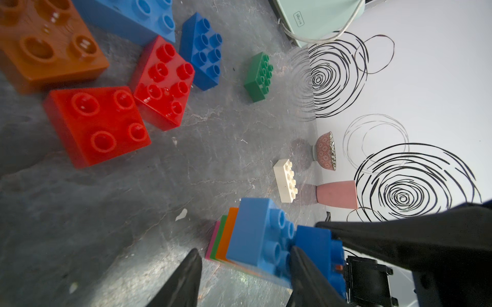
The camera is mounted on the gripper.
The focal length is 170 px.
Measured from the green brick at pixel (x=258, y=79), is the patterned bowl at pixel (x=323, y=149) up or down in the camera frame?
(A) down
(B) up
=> (A)
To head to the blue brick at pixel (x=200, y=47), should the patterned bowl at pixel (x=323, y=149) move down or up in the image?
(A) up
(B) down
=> (A)
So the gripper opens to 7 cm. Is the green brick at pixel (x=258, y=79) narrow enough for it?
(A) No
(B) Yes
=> (B)
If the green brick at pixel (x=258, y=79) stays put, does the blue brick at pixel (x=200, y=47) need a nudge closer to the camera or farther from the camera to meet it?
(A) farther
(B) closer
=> (A)
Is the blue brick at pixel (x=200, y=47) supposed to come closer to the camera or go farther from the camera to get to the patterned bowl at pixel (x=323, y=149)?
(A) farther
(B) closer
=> (A)
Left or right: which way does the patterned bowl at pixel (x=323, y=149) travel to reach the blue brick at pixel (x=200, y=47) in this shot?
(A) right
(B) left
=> (B)
